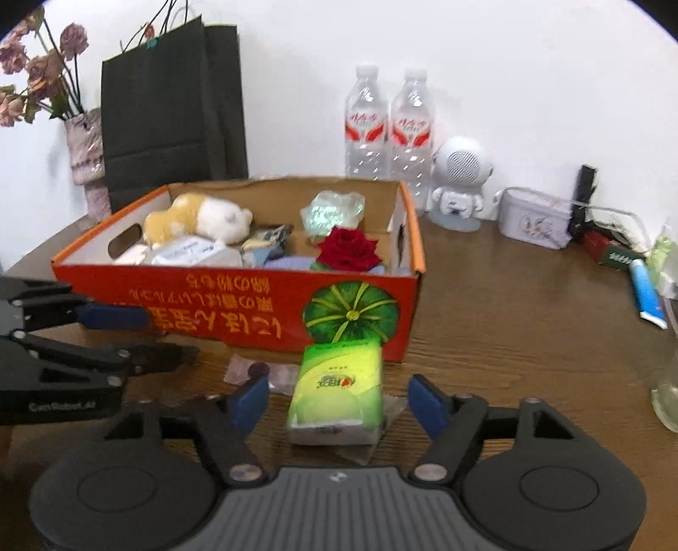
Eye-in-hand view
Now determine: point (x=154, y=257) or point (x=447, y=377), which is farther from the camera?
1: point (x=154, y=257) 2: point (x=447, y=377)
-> 1
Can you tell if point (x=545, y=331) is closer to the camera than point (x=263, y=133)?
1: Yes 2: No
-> 1
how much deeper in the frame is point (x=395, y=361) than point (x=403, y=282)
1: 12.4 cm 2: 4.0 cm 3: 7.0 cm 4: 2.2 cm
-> 2
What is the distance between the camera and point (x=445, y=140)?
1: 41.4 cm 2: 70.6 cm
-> 1
